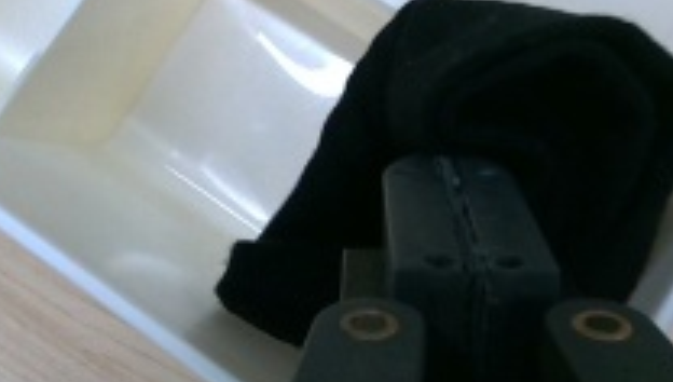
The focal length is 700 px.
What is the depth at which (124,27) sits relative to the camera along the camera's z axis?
16.1cm

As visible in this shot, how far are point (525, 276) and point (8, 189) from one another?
0.280ft

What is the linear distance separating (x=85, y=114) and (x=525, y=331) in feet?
0.414

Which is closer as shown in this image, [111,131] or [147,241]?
[147,241]

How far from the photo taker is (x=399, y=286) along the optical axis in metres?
0.080

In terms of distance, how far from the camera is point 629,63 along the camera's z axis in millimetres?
77

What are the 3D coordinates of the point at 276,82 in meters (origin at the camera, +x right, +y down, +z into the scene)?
(-0.015, -0.028, 0.181)

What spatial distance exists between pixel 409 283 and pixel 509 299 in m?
0.011

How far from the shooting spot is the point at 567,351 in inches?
2.68

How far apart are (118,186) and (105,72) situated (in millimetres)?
27

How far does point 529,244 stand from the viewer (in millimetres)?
81

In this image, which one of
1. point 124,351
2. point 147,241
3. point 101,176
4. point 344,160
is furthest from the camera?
point 124,351

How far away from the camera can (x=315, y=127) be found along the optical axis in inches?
7.01

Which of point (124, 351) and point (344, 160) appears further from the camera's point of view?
point (124, 351)

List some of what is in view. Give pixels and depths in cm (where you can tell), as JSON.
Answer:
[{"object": "black cloth", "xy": [538, 95]}, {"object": "tray", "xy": [21, 218], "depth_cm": 10.9}]

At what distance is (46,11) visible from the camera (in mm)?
191

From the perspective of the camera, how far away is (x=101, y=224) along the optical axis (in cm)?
13.0

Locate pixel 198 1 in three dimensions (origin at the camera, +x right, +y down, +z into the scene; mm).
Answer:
(-35, -49, 182)
